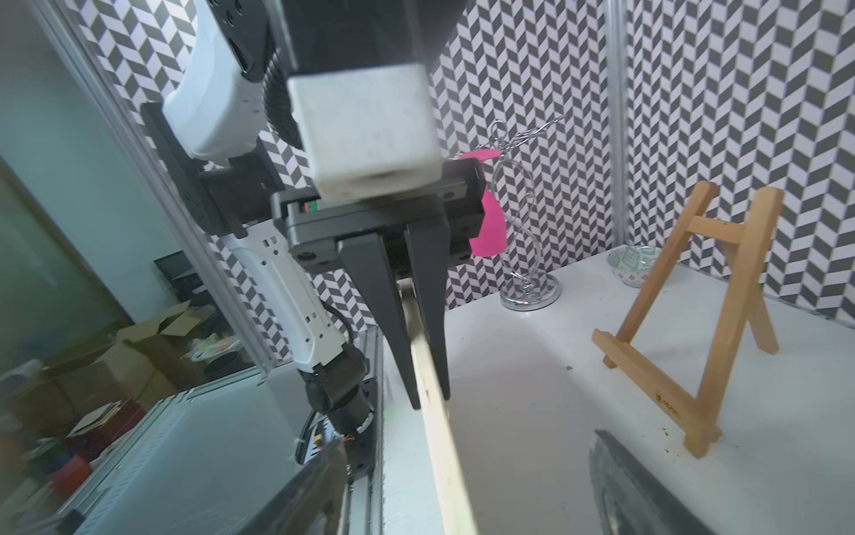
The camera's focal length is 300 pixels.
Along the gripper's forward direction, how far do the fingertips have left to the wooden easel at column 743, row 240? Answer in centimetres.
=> approximately 21.8 cm
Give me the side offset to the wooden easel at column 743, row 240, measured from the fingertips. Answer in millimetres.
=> 296 mm to the right
